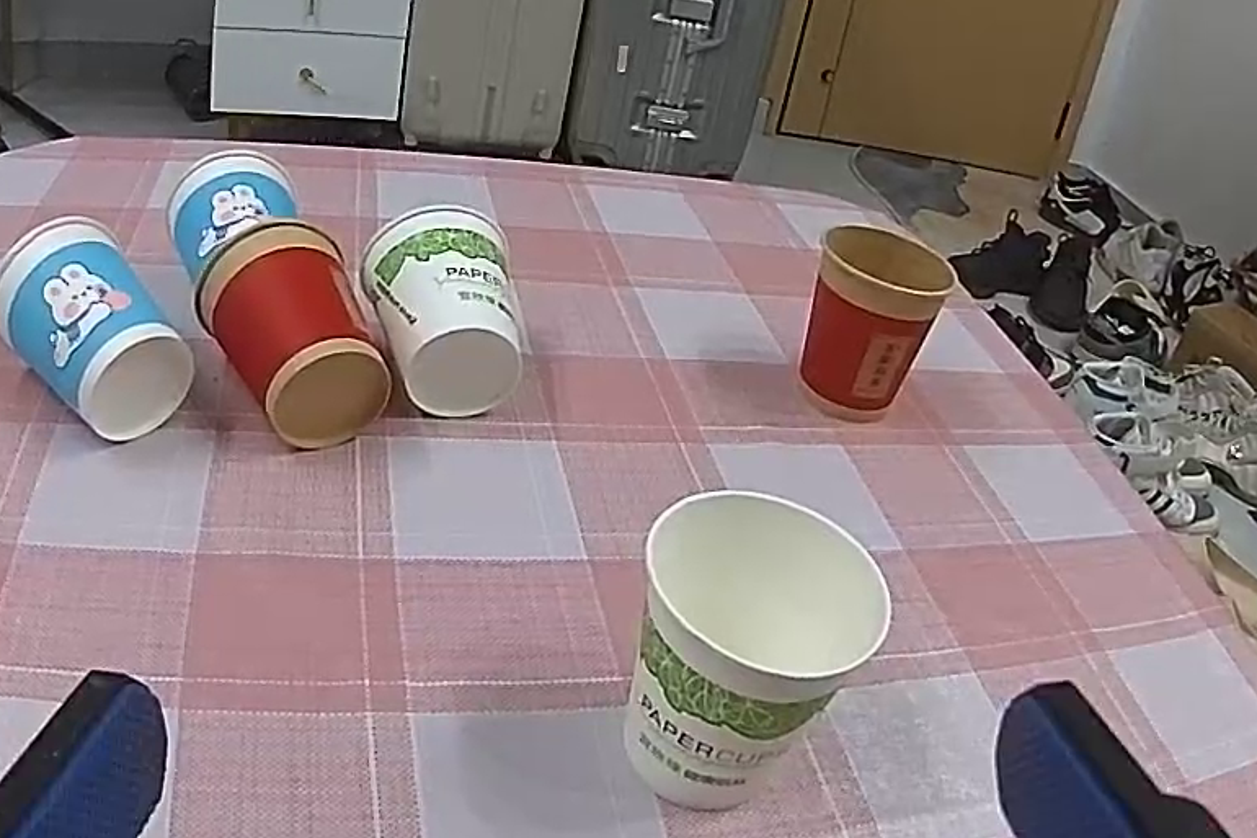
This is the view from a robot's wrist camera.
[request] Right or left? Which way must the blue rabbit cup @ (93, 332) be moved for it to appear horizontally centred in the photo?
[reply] right
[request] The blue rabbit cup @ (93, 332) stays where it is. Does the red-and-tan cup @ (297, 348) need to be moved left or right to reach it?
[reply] left
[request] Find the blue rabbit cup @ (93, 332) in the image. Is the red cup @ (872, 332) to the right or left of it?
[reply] right
